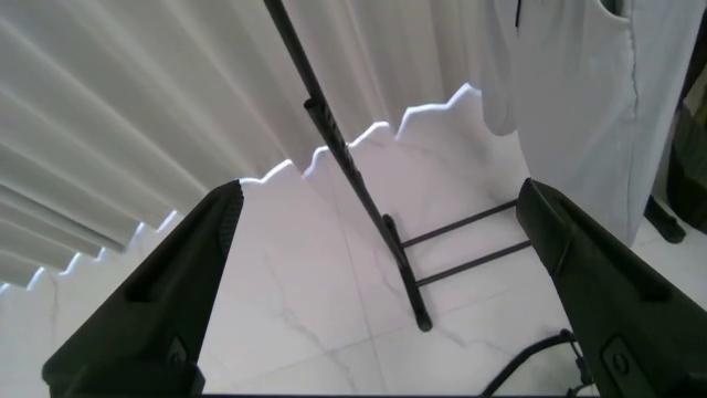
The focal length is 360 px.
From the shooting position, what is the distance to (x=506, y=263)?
108.4 centimetres

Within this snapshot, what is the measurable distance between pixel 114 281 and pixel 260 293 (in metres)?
0.71

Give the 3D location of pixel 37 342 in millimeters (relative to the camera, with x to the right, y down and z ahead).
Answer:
(-1299, 593, 1466)

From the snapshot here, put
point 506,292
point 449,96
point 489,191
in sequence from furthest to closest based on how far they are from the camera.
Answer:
point 449,96 > point 489,191 > point 506,292

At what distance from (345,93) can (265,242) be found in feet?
2.11

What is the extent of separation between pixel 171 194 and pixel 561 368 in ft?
4.73

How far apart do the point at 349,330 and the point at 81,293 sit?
1.24 m

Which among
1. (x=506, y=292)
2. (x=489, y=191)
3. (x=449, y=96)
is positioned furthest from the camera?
(x=449, y=96)

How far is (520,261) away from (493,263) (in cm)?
7.9

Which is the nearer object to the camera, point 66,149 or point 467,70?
point 66,149

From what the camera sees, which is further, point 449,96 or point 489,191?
point 449,96

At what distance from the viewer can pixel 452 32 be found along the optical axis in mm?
1231

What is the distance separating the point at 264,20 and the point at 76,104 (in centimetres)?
61.9

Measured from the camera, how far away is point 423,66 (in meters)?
1.31

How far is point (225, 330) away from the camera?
1.25m

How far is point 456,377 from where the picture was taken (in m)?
0.96

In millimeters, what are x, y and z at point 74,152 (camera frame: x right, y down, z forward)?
(-921, -157, 1182)

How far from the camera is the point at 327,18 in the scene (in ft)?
3.57

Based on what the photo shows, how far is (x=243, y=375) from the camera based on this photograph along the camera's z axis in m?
1.15

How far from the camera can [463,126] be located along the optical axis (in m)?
1.40

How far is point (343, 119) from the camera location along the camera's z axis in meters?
1.41

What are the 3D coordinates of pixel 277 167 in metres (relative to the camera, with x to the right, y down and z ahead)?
(-0.316, -0.138, 1.554)
